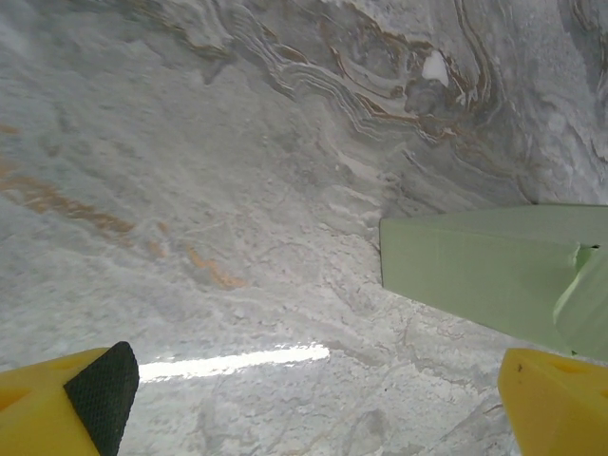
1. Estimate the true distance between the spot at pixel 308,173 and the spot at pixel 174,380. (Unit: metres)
0.112 m
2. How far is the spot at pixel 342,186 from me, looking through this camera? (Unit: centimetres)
19.3 cm
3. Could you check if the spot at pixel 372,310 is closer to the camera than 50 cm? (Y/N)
Y
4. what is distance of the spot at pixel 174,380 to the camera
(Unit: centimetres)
16.1 cm
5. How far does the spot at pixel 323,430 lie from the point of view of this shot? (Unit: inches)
8.0 in
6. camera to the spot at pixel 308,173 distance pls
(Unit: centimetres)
18.2 cm
